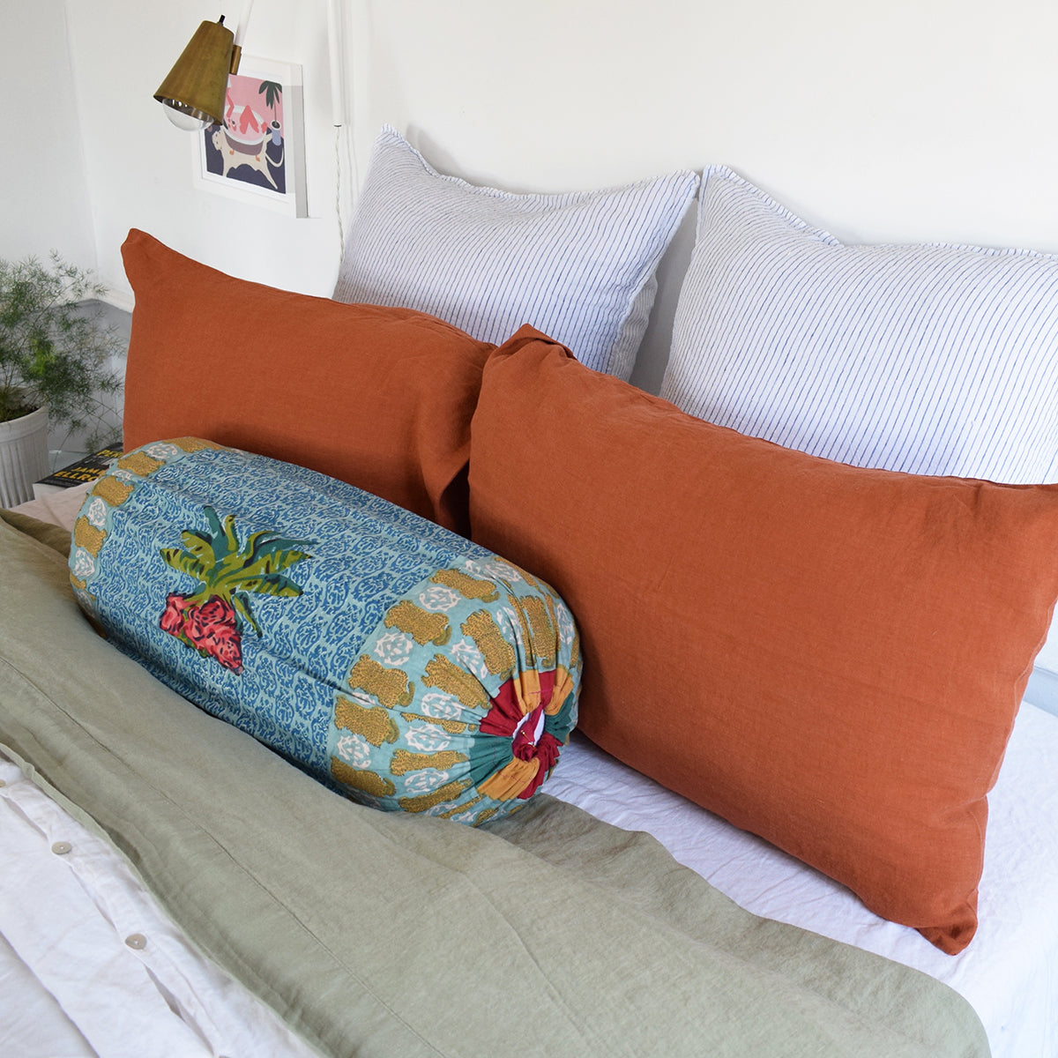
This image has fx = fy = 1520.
What is the depth value of the burnt orange pillow sham seen at <302, 381>? Use a full sentence.
=> Looking through the camera, the burnt orange pillow sham seen at <302, 381> is about 2.1 m away.
What's the distance between the burnt orange pillow sham seen at <302, 381> and the picture frame seen at <257, 139>? Use a full sentence.
=> The actual distance between the burnt orange pillow sham seen at <302, 381> and the picture frame seen at <257, 139> is close to 1.2 m.
Which one is farther, camera-wise: the picture frame or the white and blue pinstripe pillow seen at <512, 253>? Use a full sentence.
=> Of the pair the picture frame and the white and blue pinstripe pillow seen at <512, 253>, the one farther out is the picture frame.
What's the 3D distance the surface at <255, 692> to the white and blue pinstripe pillow seen at <512, 253>? Use a full sentence.
=> The white and blue pinstripe pillow seen at <512, 253> lies at a distance from the surface at <255, 692> of about 0.9 m.
how far the surface at <1014, 1> from the surface at <912, 894>
Use a full sentence.
=> The actual distance between the surface at <1014, 1> and the surface at <912, 894> is close to 1.1 m.
